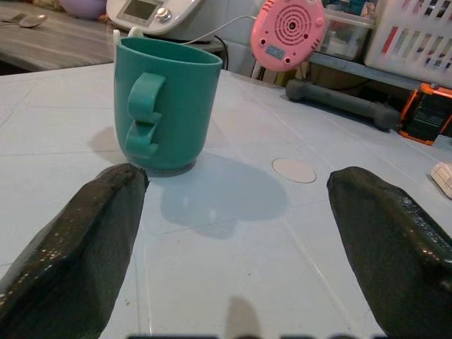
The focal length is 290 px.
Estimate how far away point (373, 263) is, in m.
0.07
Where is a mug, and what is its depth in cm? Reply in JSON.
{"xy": [167, 103], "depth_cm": 19.7}
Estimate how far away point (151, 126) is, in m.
0.18
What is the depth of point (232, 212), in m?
0.22
